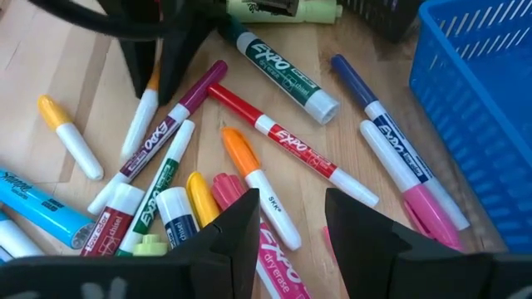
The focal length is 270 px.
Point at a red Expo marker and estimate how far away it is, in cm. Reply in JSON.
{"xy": [286, 145], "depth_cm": 17.5}
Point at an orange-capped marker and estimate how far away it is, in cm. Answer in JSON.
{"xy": [248, 169], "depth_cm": 16.7}
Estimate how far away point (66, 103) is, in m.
0.210
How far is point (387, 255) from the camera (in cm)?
6.1
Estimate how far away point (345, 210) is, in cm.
8.4
